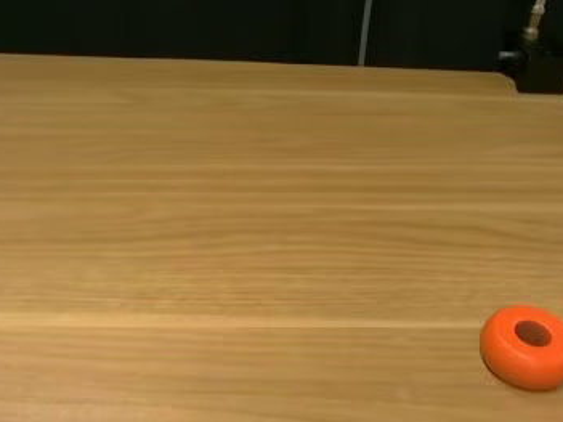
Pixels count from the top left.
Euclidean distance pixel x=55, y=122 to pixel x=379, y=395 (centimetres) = 32.8
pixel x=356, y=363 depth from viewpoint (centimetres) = 29.1
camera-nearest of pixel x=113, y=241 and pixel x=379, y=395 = pixel x=379, y=395
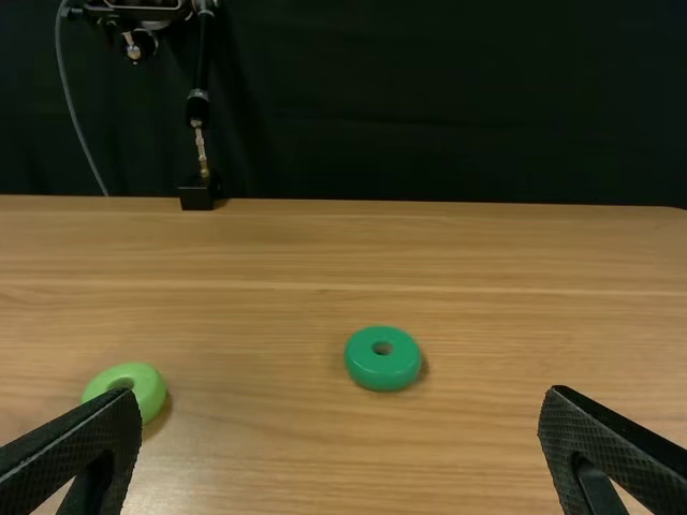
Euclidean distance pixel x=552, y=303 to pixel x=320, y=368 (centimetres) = 23.7
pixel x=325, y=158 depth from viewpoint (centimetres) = 71.1
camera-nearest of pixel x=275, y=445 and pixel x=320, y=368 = pixel x=275, y=445
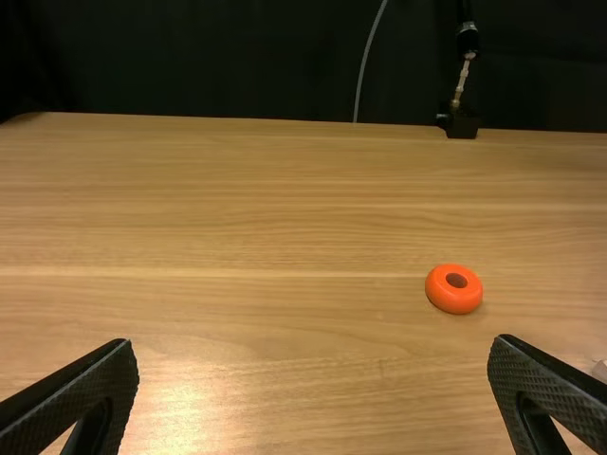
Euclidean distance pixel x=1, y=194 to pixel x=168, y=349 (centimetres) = 28.5
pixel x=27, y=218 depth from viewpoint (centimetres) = 35.1
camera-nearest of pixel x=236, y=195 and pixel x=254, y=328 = pixel x=254, y=328
